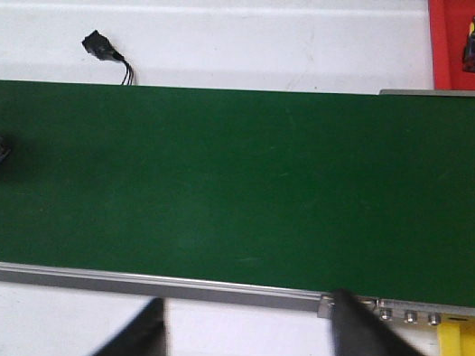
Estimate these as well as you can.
Does the TCP fall short of the red tray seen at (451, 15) after 500 millimeters along its heading? -> No
Left or right of the claw is the red tray? -> Right
Robot, how far up or down in your own frame do you need to shift to line up with the red tray, in millimetres? -> 91 millimeters up
